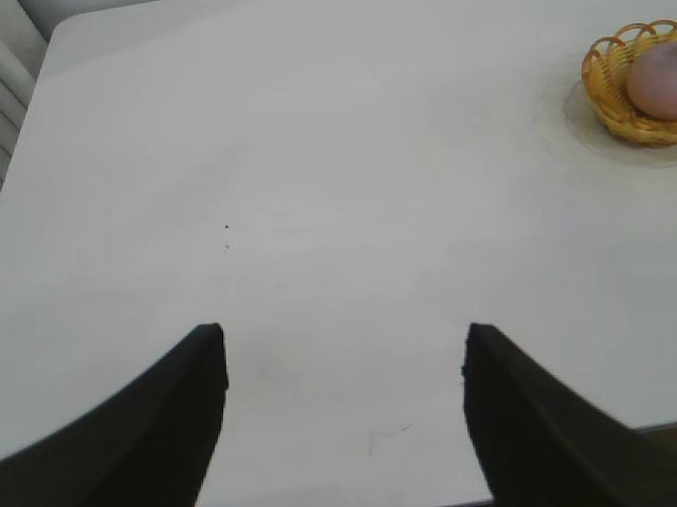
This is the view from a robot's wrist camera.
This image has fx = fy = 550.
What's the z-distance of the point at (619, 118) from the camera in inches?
16.9in.

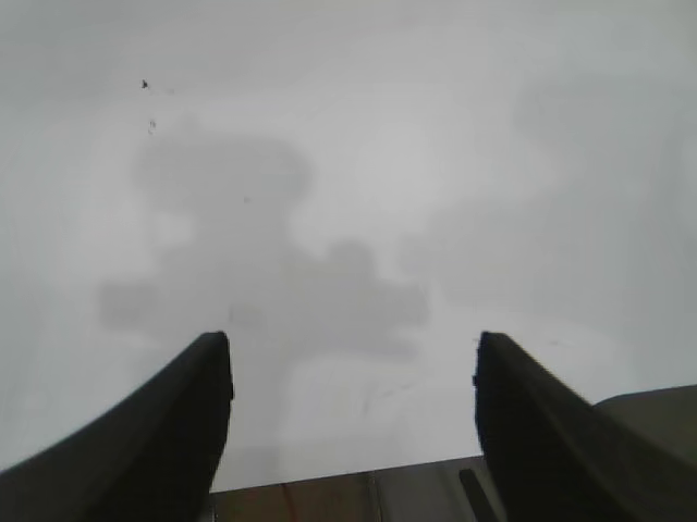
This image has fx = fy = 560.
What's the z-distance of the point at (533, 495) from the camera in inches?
3.6in.

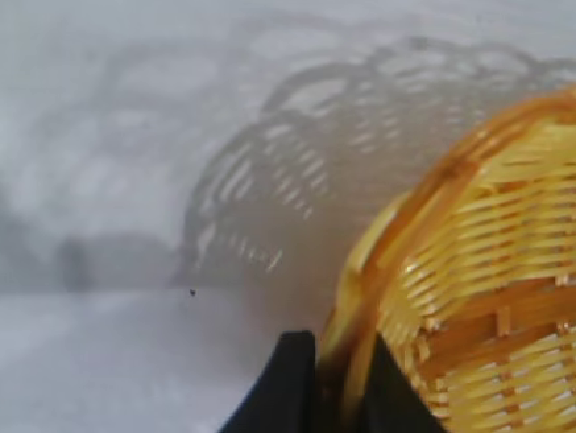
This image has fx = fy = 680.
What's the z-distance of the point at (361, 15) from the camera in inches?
6.9in.

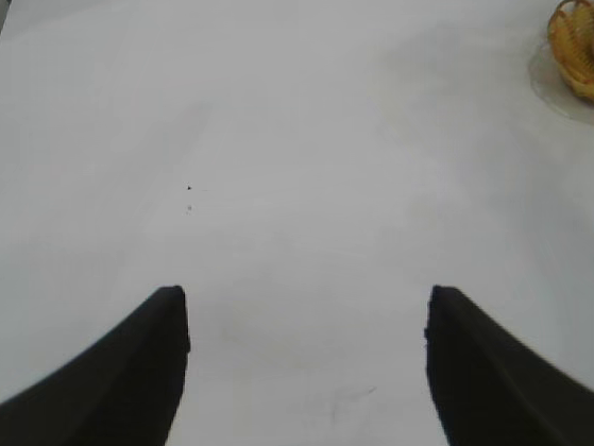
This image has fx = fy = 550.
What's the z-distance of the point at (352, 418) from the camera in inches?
13.1in.

